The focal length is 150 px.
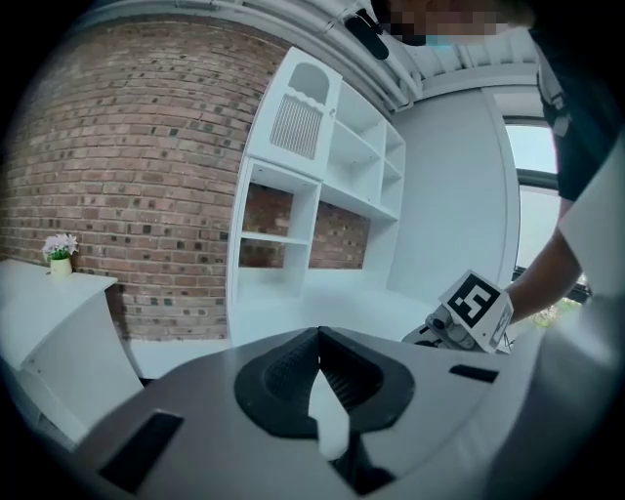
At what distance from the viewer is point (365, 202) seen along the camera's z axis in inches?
27.52

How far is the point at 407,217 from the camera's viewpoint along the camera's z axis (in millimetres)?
889

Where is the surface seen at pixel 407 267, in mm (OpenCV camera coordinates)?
(632, 113, 866)

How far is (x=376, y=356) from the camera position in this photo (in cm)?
5.8

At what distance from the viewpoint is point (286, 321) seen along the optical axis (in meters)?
0.420

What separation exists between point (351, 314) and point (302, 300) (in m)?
0.202

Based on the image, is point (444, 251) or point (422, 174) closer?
point (444, 251)

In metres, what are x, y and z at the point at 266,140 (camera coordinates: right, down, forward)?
(-0.143, -0.349, 0.394)

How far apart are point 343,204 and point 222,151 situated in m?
0.695

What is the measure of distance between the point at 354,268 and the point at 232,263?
0.991 meters

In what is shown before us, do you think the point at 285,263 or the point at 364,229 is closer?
the point at 285,263

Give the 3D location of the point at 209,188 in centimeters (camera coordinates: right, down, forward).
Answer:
(-46.4, -27.9, 56.8)

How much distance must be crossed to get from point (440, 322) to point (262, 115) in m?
0.644

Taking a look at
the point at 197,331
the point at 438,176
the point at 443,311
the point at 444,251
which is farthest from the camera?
the point at 438,176

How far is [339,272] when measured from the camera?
978 millimetres

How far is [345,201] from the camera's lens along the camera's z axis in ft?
2.473

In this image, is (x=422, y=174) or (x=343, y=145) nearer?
(x=343, y=145)

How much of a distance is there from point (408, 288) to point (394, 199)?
1.996 ft

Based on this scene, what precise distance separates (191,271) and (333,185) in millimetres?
755

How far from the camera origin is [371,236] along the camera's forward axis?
1.087 meters

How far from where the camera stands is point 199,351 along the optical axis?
631 millimetres

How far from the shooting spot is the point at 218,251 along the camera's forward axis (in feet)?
2.098

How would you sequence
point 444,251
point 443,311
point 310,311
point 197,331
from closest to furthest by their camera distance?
point 443,311 < point 310,311 < point 197,331 < point 444,251
